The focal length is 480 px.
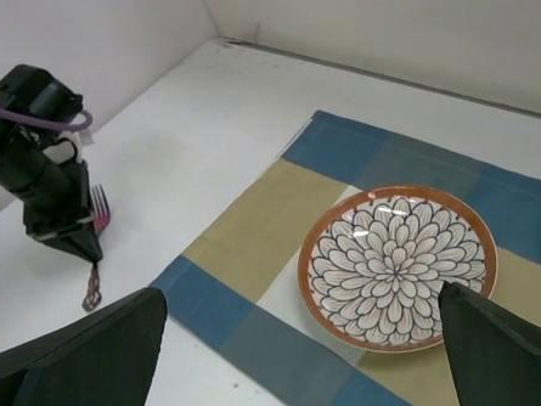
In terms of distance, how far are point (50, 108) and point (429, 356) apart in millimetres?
459

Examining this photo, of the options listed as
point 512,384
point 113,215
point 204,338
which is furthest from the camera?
point 113,215

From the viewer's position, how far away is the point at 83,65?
2.744ft

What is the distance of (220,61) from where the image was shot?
913mm

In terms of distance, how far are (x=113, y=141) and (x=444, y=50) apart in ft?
1.78

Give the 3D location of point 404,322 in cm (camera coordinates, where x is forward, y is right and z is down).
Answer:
(46.1, 13.3, 11.9)

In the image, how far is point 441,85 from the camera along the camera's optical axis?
27.66 inches

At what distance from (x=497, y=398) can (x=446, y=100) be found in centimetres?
63.8

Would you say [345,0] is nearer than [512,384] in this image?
No

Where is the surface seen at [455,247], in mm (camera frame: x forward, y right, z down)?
(494, 197, 47)

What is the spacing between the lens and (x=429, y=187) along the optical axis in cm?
53.2

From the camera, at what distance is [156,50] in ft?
3.01

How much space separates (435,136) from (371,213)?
0.16 meters

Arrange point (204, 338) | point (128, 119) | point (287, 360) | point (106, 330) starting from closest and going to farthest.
point (106, 330) → point (287, 360) → point (204, 338) → point (128, 119)

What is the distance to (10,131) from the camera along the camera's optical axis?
0.51m

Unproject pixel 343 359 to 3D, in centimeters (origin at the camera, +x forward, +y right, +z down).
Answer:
(46.1, 7.2, 15.4)

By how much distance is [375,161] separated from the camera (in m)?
0.63

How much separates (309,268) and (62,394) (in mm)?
434

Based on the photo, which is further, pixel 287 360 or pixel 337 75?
pixel 337 75

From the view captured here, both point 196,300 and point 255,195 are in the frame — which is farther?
point 255,195

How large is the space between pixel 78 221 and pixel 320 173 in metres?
0.30

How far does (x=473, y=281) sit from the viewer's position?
45.6cm

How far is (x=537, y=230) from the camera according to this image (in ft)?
1.61
